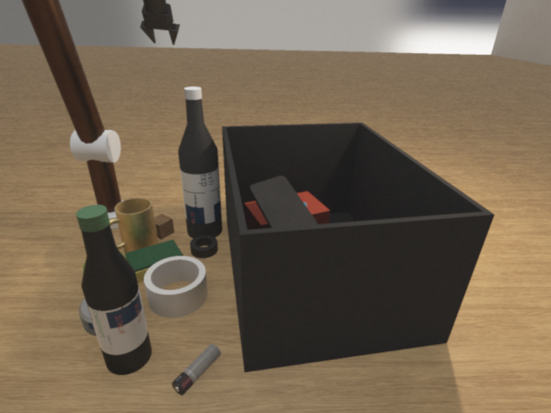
Please report the distance between the lens and the block at (164, 226). Answer: Approx. 29.0 inches
Please report the distance between the lens and the mug at (136, 224). Answer: Approx. 25.7 inches
Please report the distance between the lens and point (381, 100). Answer: Approx. 78.6 inches
Please report the distance between the lens and point (25, 114). Answer: Approx. 62.0 inches
Please report the distance between the lens and point (201, 208). Answer: Approx. 27.8 inches
Please report the distance between the lens and point (200, 375). Answer: Approx. 18.0 inches
Which is nearer in depth, point (186, 266) or point (95, 188)? Answer: Point (186, 266)
